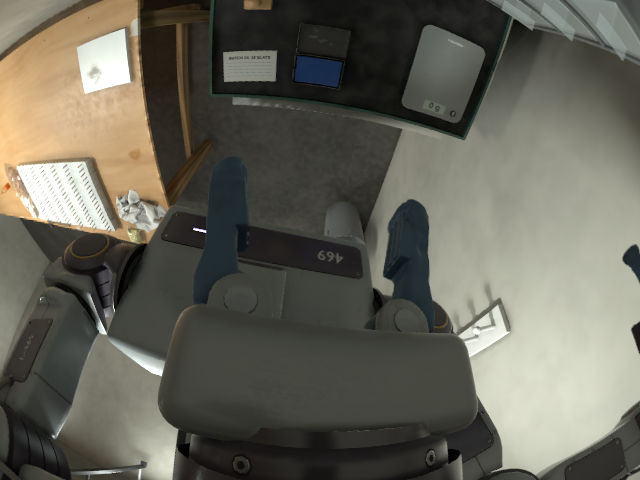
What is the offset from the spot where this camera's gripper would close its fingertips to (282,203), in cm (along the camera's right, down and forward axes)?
(-30.3, -27.1, 188.8)

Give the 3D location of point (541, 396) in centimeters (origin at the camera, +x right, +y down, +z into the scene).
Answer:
(52.5, 37.1, 35.4)

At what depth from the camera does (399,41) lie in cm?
42.3

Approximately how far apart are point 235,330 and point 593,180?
0.676 meters

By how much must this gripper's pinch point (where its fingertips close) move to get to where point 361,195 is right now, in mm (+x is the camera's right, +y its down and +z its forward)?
(320, -323, 1812)

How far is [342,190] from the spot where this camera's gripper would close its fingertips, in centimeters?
182.5

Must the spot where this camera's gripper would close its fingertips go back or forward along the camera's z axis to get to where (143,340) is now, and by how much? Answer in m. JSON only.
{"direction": "forward", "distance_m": 0.071}

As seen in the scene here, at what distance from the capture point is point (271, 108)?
1433 millimetres

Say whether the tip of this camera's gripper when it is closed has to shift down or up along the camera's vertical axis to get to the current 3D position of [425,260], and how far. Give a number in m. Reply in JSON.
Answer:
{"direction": "down", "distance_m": 0.031}

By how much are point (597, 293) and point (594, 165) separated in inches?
10.72

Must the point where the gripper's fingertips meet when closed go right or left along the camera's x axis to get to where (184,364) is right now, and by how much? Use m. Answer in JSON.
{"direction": "left", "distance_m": 0.026}

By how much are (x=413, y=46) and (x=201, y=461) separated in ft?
2.171

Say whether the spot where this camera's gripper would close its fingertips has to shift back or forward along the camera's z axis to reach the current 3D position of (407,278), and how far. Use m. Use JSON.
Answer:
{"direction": "back", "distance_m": 0.031}

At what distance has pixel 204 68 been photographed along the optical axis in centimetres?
120.1

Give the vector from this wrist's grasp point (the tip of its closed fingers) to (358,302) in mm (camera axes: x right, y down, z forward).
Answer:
(44, 97, 173)

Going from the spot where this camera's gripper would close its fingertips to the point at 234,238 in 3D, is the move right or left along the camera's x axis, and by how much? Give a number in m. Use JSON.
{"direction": "left", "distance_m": 0.031}

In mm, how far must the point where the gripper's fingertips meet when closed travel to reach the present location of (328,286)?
193

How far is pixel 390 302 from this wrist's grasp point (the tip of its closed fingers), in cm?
6.4

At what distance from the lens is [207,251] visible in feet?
0.241

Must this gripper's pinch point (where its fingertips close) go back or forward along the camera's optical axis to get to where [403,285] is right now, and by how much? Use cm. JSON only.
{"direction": "back", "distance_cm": 3.2}
